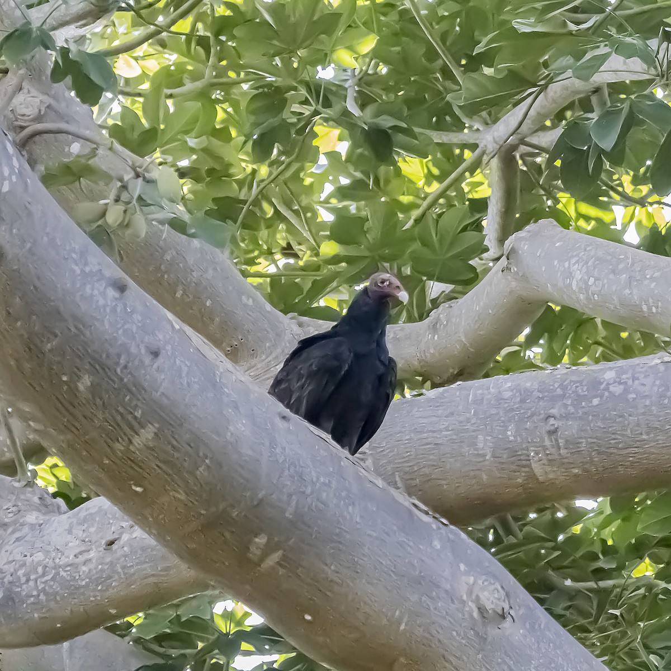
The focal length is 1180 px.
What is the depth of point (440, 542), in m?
2.38
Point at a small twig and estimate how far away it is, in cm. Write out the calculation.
Location: (190, 86)
Opposite edges: (118, 91), (255, 78)
Span in the image = √((255 − 118)² + (91 − 78)²) = 138 px
Physical span ≈ 38.8 cm
Distance from the camera = focal length × physical span ÷ span in the image = 1180 × 38.8 ÷ 138 = 331.8 cm
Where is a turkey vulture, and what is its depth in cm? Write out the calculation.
Location: (345, 369)
Opposite edges: (319, 428), (388, 274)
Span in the image = √((388 − 319)² + (428 − 274)²) = 169 px
Physical span ≈ 47.1 cm
Distance from the camera = focal length × physical span ÷ span in the image = 1180 × 47.1 ÷ 169 = 328.9 cm
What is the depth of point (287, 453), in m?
2.27
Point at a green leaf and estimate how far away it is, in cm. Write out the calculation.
Location: (84, 74)
Opposite edges: (56, 57), (115, 91)
Span in the image = √((115 − 56)² + (91 − 57)²) = 68 px
Physical span ≈ 16.0 cm
Distance from the camera = focal length × physical span ÷ span in the image = 1180 × 16.0 ÷ 68 = 277.6 cm
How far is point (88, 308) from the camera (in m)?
2.11
